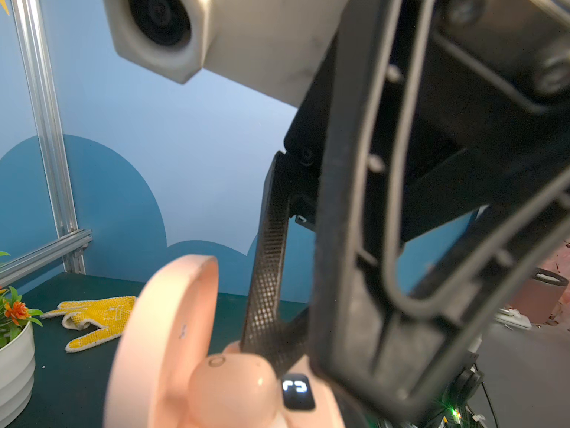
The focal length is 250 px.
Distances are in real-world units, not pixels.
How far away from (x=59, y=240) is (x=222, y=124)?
0.461 metres

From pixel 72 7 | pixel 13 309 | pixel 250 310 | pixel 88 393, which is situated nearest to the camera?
pixel 250 310

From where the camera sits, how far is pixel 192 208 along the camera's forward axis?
59.9cm

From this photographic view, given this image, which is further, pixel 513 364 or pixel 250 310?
pixel 513 364

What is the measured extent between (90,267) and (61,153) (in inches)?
11.01

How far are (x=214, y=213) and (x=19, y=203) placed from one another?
16.10 inches

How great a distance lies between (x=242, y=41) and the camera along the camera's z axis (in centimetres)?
9.6

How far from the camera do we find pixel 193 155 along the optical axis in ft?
1.870

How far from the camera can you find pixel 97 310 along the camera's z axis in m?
0.445

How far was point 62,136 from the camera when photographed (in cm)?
53.4

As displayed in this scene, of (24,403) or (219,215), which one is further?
(219,215)

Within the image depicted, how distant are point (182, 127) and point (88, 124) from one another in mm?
214

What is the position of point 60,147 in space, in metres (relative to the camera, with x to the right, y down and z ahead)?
(-0.519, -0.144, 0.533)

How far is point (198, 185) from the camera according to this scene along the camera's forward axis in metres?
0.587

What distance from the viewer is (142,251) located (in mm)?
617

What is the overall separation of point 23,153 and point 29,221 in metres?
0.136

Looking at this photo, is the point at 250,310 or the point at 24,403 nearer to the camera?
the point at 250,310

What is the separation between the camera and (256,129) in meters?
0.566

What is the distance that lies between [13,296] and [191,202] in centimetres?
36.2

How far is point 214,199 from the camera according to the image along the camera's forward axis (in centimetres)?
59.7

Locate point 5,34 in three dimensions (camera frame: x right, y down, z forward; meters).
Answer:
(-0.526, -0.317, 0.441)

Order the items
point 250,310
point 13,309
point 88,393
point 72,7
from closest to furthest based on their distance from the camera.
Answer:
1. point 250,310
2. point 13,309
3. point 88,393
4. point 72,7

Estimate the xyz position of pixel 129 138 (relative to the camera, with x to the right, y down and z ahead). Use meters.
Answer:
(-0.359, -0.160, 0.550)
